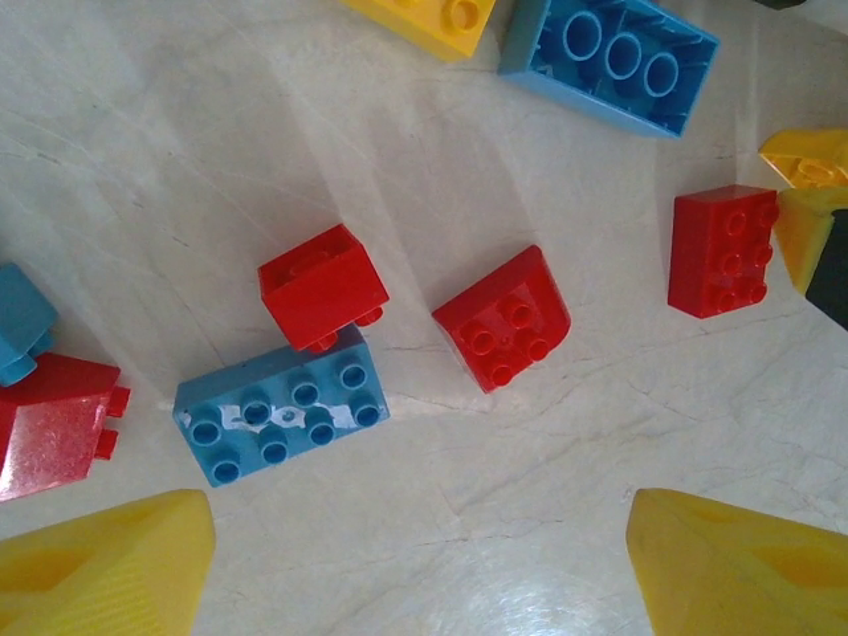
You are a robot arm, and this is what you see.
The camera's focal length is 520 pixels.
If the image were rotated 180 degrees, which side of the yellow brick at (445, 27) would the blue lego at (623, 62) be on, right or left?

left

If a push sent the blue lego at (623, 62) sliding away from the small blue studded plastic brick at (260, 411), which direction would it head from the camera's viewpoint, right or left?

right

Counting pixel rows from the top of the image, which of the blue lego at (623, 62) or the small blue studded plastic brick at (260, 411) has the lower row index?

the blue lego

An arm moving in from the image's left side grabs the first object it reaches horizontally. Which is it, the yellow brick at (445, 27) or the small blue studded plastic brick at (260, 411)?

the small blue studded plastic brick

